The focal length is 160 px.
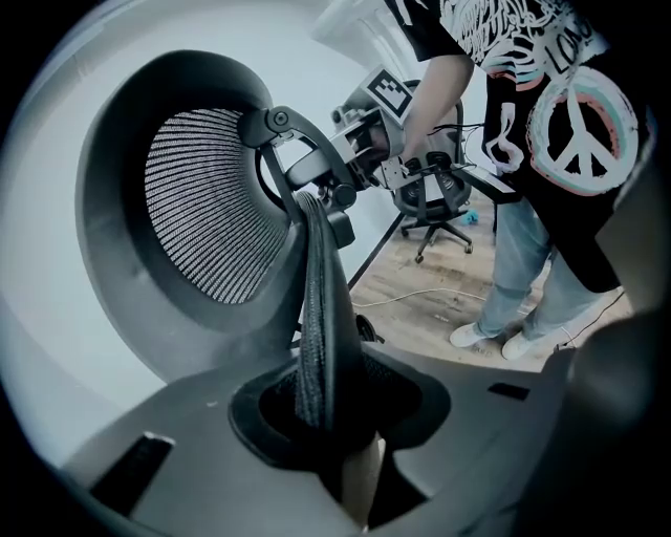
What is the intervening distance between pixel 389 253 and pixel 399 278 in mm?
314

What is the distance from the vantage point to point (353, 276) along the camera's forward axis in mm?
1369

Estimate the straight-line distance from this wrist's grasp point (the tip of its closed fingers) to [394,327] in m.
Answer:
0.998

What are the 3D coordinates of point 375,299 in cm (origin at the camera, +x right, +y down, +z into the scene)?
(31.7, 24.4, 118.4)

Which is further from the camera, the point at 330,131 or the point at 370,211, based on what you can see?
the point at 370,211

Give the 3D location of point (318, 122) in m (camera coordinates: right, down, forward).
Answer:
(-0.115, -1.020, 0.870)

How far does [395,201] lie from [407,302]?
0.686m

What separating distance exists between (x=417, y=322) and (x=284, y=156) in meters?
1.306

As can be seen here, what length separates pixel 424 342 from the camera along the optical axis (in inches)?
31.71

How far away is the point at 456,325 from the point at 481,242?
68.6 cm

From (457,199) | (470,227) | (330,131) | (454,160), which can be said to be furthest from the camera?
(470,227)

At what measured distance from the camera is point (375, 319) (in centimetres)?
107.7

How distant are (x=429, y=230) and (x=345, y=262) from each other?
0.731 meters

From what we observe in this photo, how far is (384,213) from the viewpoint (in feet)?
4.714

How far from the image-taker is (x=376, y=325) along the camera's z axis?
3.413ft

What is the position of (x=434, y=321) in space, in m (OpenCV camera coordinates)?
(0.607, 0.327, 0.842)

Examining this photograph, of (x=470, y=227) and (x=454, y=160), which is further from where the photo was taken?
(x=470, y=227)

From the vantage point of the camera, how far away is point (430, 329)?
2.716ft

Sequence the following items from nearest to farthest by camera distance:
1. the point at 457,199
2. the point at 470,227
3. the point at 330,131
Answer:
the point at 457,199, the point at 330,131, the point at 470,227

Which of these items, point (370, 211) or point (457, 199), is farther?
point (370, 211)

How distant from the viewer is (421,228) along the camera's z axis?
1.373 m

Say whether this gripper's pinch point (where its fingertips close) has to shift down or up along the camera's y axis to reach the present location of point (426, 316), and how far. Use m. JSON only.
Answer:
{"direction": "down", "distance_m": 0.252}

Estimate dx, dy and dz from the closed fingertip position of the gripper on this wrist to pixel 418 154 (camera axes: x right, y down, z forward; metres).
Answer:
(0.450, -0.671, 0.583)

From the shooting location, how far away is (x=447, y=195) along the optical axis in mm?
741

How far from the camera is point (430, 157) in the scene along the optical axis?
67.6 centimetres

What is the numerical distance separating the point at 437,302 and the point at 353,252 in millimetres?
742
